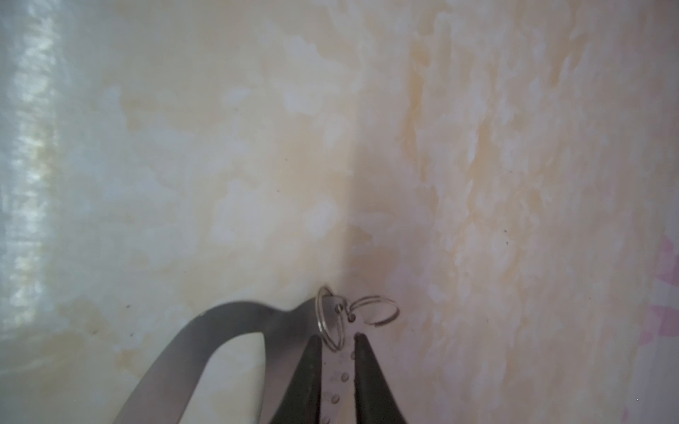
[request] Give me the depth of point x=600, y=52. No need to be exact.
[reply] 17cm.
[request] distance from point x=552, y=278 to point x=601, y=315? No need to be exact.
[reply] 10cm.
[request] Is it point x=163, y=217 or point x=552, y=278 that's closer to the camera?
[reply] Point x=163, y=217.
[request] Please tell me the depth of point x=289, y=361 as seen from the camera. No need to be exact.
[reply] 10cm.
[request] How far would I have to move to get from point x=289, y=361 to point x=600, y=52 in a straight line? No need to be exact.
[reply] 28cm.
